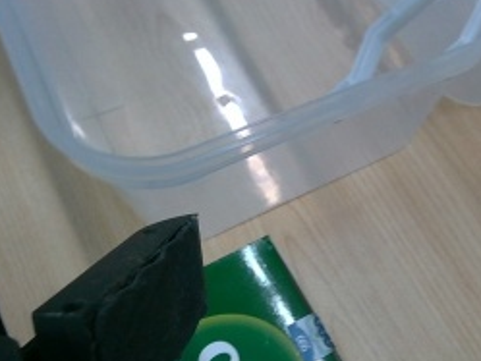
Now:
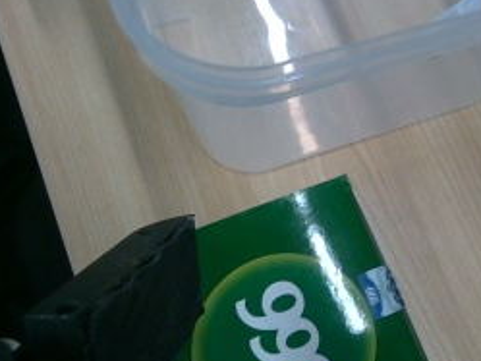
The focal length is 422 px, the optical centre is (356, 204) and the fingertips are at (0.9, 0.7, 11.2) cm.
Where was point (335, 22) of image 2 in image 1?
[261, 93]
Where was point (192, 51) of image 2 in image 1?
[127, 136]
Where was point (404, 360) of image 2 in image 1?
out of view
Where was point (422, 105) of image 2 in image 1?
[349, 158]
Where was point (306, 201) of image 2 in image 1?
[243, 260]
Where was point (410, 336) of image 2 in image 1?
out of view
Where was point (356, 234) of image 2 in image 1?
[284, 287]
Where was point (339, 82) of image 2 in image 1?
[265, 149]
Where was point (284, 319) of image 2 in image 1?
out of view
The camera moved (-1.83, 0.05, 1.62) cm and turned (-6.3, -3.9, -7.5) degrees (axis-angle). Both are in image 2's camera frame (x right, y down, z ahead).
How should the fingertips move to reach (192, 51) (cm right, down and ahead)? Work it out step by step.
In image 1: (127, 136)
Lens distortion: small
Without the rotation = (127, 136) rotated by (6.3, 3.9, 7.5) degrees = (171, 63)
Parallax in x = 171 - 192 = -21 px
Pixels from centre = 171 - 356 = -185 px
Depth = (focal length * move right - pixels from centre * move ahead) / parallax = (422 * (-1.83) - (-185) * 1.62) / (-21) = (-772.26 - (-299.7)) / (-21) = -472.56 / (-21) = 22.5 cm
Right of the camera = (x - centre x) * depth / focal length = (192 - 356) * 22.5 / 422 = -8.7 cm
Down from the camera = (y - centre y) * depth / focal length = (51 - 204) * 22.5 / 422 = -8.2 cm
From the fingertips = (right, down, depth) - fingertips = (-8.7, -8.2, 22.5) - (0.9, 0.7, 11.2) = (-9.6, -8.9, 11.3) cm
Between the fingers? no
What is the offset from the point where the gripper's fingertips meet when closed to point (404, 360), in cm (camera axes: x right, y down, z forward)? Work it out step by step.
In image 1: out of view, so can't triangulate
Depth: about 13.0 cm
Right of the camera = (x - centre x) * depth / focal length = (404 - 356) * 13.0 / 422 = 1.5 cm
Down from the camera = (y - centre y) * depth / focal length = (360 - 204) * 13.0 / 422 = 4.8 cm
From the fingertips = (right, down, depth) - fingertips = (1.5, 4.8, 13.0) - (0.9, 0.7, 11.2) = (0.6, 4.1, 1.8) cm
Between the fingers? no
